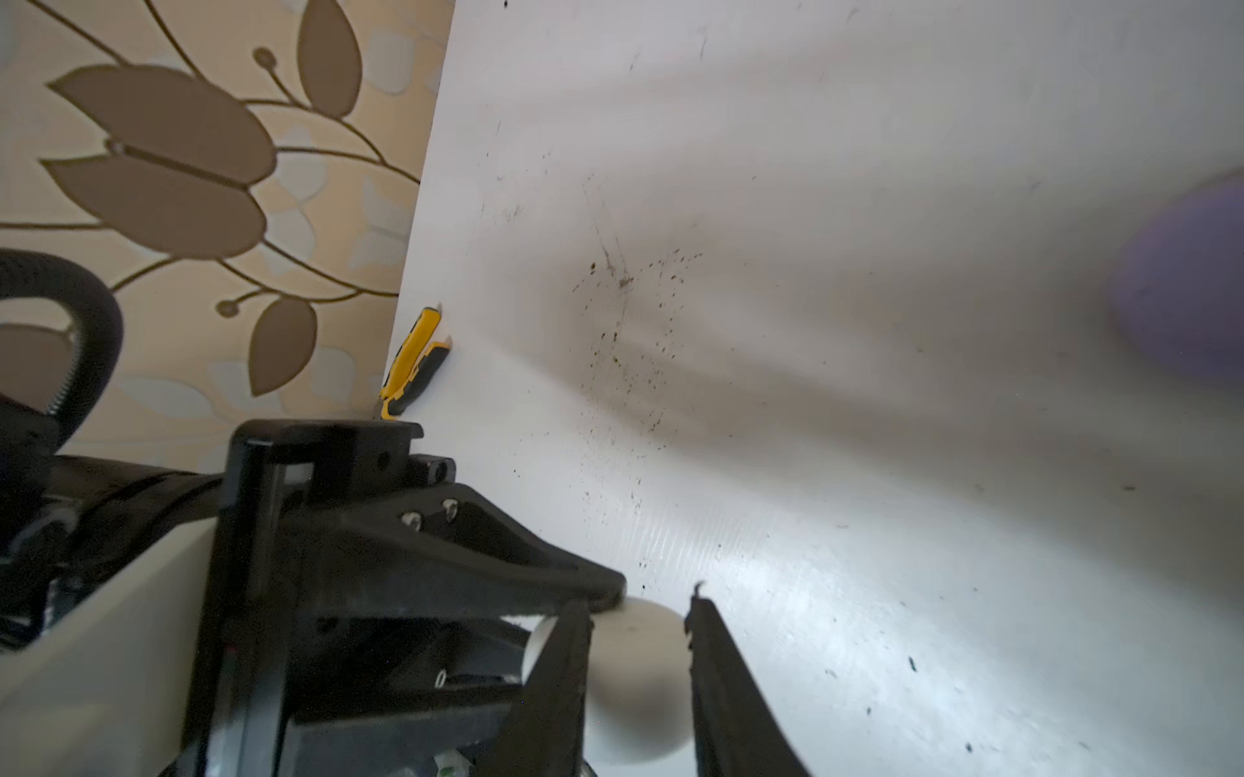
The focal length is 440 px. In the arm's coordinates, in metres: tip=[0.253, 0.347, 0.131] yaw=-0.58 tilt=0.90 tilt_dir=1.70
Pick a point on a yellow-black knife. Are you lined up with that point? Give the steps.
Yellow-black knife: pixel (413, 363)
Spot straight below the gripper: (813, 541)
Gap right in the image ≈ -0.390 m
Gap up in the image ≈ 0.122 m
Image right, in the arm's axes = (cos(yaw), sin(yaw)) = (cos(-0.58), sin(-0.58)) = (0.836, -0.548)
Image up, in the arm's axes = (-sin(yaw), cos(yaw)) = (0.548, 0.836)
Move = gap right × image right + gap up × image up = -0.390 × (0.836, -0.548) + 0.122 × (0.548, 0.836) = (-0.259, 0.316) m
Goal = tip + move = (0.253, 0.347) + (-0.259, 0.316) = (-0.006, 0.663) m
Distance to move = √((-0.259)² + 0.316²) = 0.409 m
Lined up (within 0.02 m)? 0.409 ≥ 0.02, so no
